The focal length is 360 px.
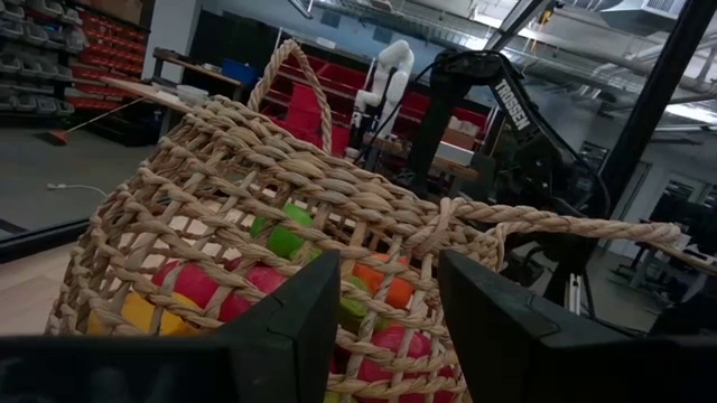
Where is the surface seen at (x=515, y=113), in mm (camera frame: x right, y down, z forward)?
(248, -147, 581)

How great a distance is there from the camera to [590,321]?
0.215 feet

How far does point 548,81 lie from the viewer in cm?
442.0

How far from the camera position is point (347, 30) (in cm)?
437.2

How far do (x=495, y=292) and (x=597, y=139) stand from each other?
5161 mm

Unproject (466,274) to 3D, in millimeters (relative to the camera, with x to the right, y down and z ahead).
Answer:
(25, 17, 86)

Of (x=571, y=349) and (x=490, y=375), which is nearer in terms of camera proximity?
(x=571, y=349)

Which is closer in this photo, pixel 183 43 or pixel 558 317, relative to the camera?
pixel 558 317

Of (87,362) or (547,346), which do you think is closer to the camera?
(87,362)

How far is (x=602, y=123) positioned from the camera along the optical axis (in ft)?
14.612

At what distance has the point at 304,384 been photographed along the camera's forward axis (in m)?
0.062

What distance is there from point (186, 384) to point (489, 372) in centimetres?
6.2

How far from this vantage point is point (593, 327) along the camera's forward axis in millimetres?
62

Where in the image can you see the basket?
(336, 246)

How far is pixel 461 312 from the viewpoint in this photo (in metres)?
0.088

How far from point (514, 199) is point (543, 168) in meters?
0.068

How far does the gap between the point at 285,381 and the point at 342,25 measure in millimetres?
4848

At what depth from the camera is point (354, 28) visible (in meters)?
4.368
